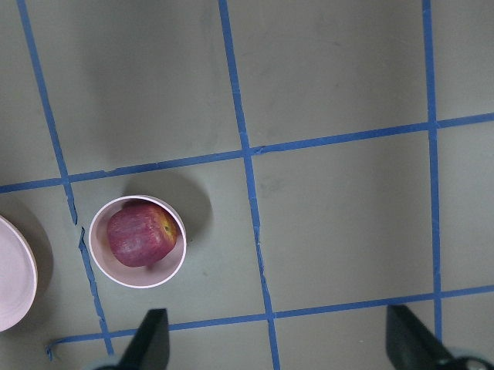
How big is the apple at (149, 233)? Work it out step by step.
Actual size ≈ 8.1 cm
Edges: (108, 238), (176, 230)
Size in the image = √((176 − 108)² + (238 − 230)²) = 68 px
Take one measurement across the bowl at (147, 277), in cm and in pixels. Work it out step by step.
Actual size ≈ 12.0 cm
Edges: (89, 241), (185, 241)
Size in the image = 185 − 89 = 96 px
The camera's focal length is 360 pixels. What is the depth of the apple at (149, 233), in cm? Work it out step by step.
Distance = focal length × actual size ÷ size in the image = 360 × 8.1 ÷ 68 = 42.9 cm
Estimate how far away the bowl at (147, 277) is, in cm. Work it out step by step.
Distance = focal length × actual size ÷ size in the image = 360 × 12.0 ÷ 96 = 45.0 cm
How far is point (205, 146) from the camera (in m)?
0.465
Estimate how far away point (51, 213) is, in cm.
49.3
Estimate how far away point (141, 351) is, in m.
0.114
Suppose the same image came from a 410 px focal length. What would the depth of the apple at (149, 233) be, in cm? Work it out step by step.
Distance = focal length × actual size ÷ size in the image = 410 × 8.1 ÷ 68 = 48.8 cm
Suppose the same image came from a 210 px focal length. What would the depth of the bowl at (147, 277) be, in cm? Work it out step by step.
Distance = focal length × actual size ÷ size in the image = 210 × 12.0 ÷ 96 = 26.2 cm
